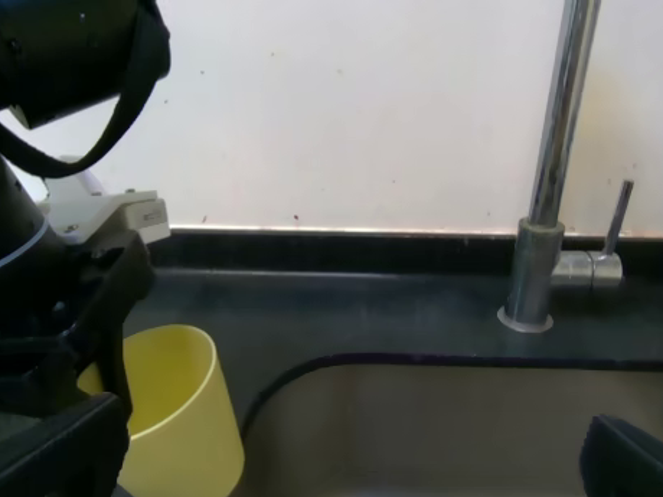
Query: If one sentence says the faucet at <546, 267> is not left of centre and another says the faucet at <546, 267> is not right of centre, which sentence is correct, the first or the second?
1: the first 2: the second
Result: 1
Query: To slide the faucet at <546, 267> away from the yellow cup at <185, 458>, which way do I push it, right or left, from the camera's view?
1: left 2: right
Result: 2
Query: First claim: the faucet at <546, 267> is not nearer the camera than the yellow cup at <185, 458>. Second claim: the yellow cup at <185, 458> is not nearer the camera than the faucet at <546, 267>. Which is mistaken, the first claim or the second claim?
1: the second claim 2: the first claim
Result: 1
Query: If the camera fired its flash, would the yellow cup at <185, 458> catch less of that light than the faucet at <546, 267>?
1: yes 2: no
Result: 2
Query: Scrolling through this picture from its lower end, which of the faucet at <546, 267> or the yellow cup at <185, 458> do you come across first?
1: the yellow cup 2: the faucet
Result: 1
